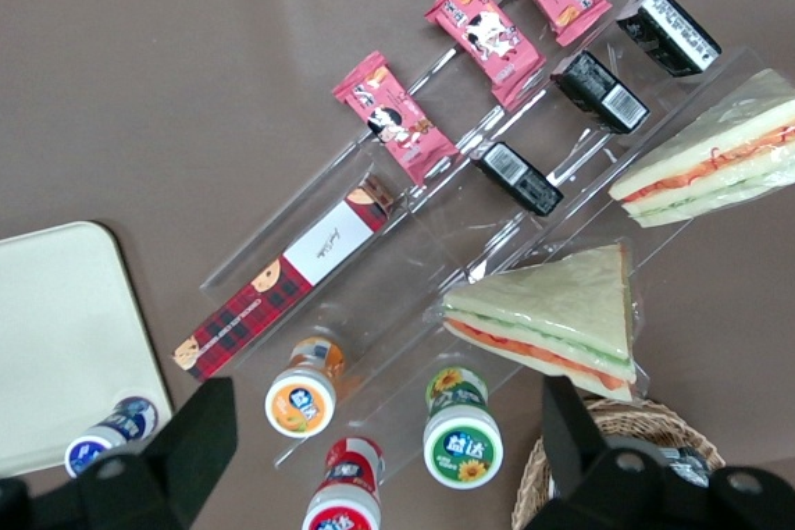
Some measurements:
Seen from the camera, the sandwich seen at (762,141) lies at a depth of 33.3 cm.
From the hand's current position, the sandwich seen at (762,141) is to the right.
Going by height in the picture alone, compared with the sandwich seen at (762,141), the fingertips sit lower.
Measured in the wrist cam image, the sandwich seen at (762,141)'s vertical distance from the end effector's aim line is 6.6 cm up.
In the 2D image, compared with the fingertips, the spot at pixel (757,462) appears lower.
